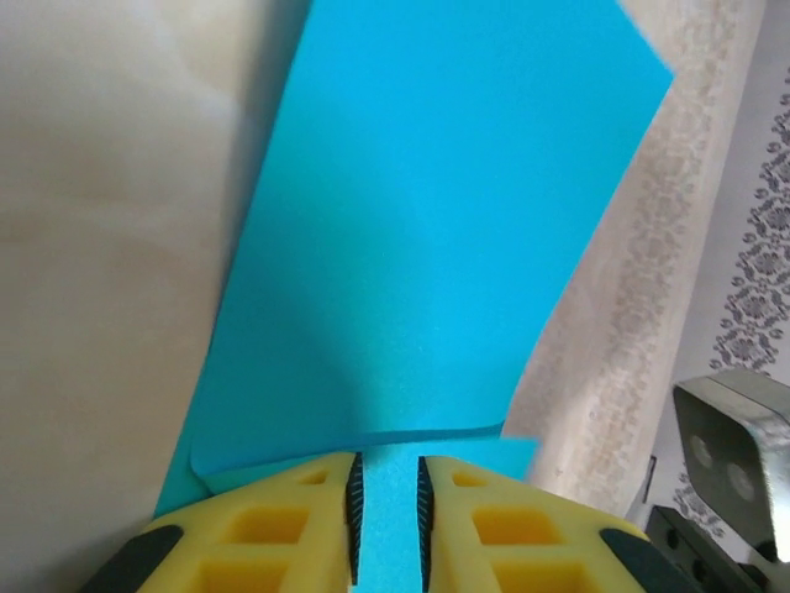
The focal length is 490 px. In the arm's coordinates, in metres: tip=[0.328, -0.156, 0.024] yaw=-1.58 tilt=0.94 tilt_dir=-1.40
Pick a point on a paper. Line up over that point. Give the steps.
Paper: at (453, 142)
Going straight down, the gripper lands at: (347, 456)
Gap right in the picture ≈ 0.026 m
Gap up in the picture ≈ 0.062 m
Picture right, in the arm's axes = (cos(yaw), sin(yaw)) = (cos(-1.58), sin(-1.58)) = (-0.009, -1.000)
Picture up, in the arm's axes = (-sin(yaw), cos(yaw)) = (1.000, -0.009)
Move = gap right × picture right + gap up × picture up = 0.026 × (-0.009, -1.000) + 0.062 × (1.000, -0.009) = (0.062, -0.027) m
Target = tip + move = (0.328, -0.156) + (0.062, -0.027) = (0.390, -0.183) m
Length of the move = √(0.062² + (-0.027)²) = 0.068 m
Lined up before the move (within 0.02 m)? 0.068 ≥ 0.02, so no
